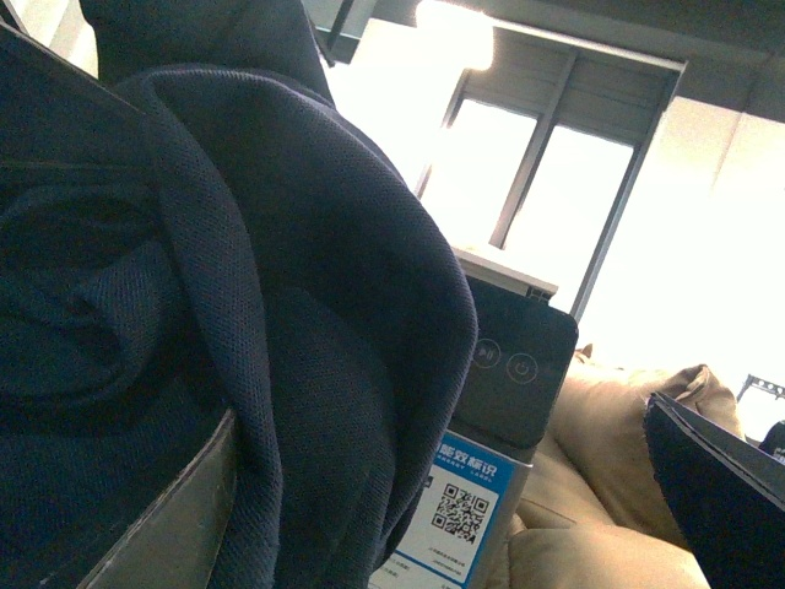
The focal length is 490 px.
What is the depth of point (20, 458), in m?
0.099
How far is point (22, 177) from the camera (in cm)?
11.9
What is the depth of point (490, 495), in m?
0.272
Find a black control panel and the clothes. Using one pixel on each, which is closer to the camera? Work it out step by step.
Black control panel: pixel (521, 369), depth: about 28.4 cm
Clothes: pixel (244, 307), depth: about 9.3 cm
Comparison: 9.3 < 28.4
Closer to the camera: clothes
